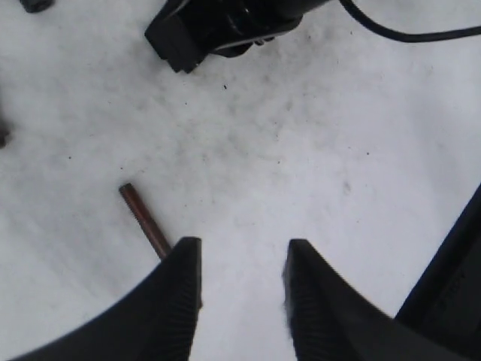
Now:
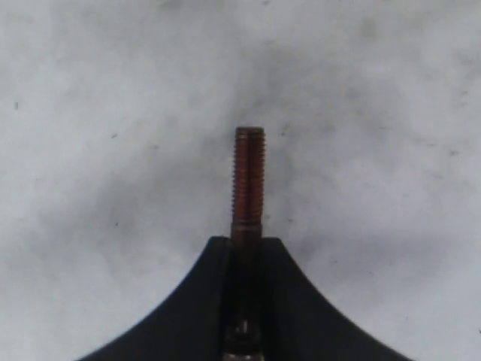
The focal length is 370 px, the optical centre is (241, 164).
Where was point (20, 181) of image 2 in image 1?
[65, 172]
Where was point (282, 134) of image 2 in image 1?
[217, 150]
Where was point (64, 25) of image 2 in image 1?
[103, 85]
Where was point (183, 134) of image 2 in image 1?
[164, 148]
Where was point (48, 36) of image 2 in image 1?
[93, 90]
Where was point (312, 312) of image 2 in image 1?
on the gripper
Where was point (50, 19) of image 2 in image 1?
[95, 81]
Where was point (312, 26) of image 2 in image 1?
[232, 97]
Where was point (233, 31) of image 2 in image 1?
[193, 96]
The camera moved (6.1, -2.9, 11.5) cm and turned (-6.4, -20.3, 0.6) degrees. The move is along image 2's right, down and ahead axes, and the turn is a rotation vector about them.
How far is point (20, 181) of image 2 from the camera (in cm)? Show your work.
Same point in image 1: (65, 172)
Lens distortion: small
Corrected for the turn = (65, 172) rotated by (6.4, 20.3, -0.6) degrees = (207, 132)
Parallax in x = 207 − 20 = 187 px
Pixels from centre = 207 − 241 = -34 px
Depth = (focal length × move right − pixels from centre × move ahead) / parallax = (370 × 6.1 − (-34) × 11.5) / 187 = (2257 − (-391)) / 187 = 2648 / 187 = 14.2 cm
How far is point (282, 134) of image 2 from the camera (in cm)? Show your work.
Same point in image 1: (217, 150)
Lens distortion: small
Corrected for the turn = (217, 150) rotated by (6.4, 20.3, -0.6) degrees = (351, 106)
Parallax in x = 351 − 282 = 69 px
Pixels from centre = 351 − 241 = 110 px
Depth = (focal length × move right − pixels from centre × move ahead) / parallax = (370 × 6.1 − 110 × 11.5) / 69 = (2257 − 1265) / 69 = 992 / 69 = 14.4 cm
